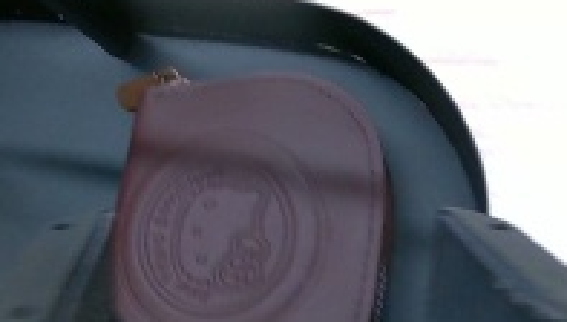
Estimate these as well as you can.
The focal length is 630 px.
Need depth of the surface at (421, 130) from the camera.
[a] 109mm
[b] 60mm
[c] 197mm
[c] 197mm
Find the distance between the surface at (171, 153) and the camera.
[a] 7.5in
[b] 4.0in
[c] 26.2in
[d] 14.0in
[a] 7.5in
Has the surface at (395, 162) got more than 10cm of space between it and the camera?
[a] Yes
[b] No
[a] Yes
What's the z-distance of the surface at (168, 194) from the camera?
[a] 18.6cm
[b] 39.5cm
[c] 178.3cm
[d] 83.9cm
[a] 18.6cm
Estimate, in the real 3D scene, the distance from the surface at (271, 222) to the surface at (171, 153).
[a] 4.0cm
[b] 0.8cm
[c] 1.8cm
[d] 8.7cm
[a] 4.0cm
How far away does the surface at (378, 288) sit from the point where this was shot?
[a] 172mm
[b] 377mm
[a] 172mm
